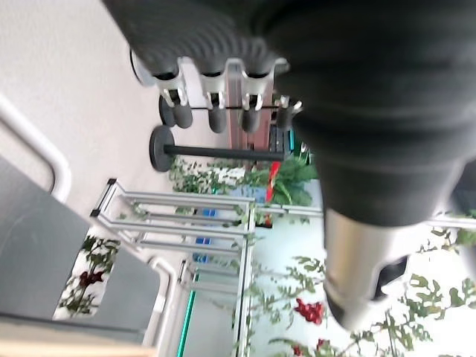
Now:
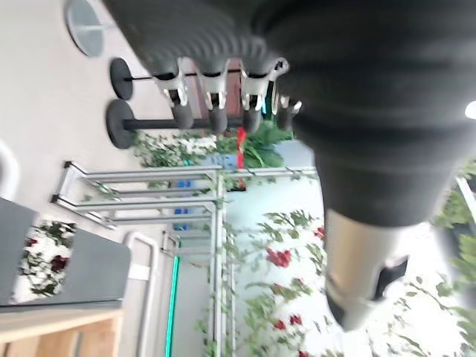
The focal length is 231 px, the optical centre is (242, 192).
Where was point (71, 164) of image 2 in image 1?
[113, 182]
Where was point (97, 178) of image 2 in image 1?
[134, 197]
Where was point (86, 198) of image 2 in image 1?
[121, 216]
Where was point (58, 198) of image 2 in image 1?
[98, 214]
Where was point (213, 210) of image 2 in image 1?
[243, 245]
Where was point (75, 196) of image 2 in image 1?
[112, 213]
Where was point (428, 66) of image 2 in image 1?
on the gripper
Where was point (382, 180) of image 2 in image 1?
on the gripper
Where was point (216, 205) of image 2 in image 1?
[246, 240]
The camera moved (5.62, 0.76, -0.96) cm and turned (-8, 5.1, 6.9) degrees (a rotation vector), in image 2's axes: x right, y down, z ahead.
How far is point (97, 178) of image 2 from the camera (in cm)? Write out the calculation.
Match in image 1: (134, 197)
Lens distortion: small
Without the rotation = (134, 197) rotated by (8, -5.1, -6.9) degrees = (107, 179)
Disparity in x = 107 - 97 = 10 px
Pixels from centre = 107 - 242 = -135 px
Depth = (focal length * move right - pixels from centre * move ahead) / disparity = (231 * 5.62 - (-135) * (-0.96)) / 10 = (1298.22 - 129.6) / 10 = 1168.62 / 10 = 116.9 cm
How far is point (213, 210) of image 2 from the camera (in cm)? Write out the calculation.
Match in image 1: (243, 245)
Lens distortion: small
Without the rotation = (243, 245) rotated by (8, -5.1, -6.9) degrees = (227, 213)
Disparity in x = 227 - 213 = 14 px
Pixels from centre = 227 - 242 = -15 px
Depth = (focal length * move right - pixels from centre * move ahead) / disparity = (231 * 5.62 - (-15) * (-0.96)) / 14 = (1298.22 - 14.4) / 14 = 1283.82 / 14 = 91.7 cm
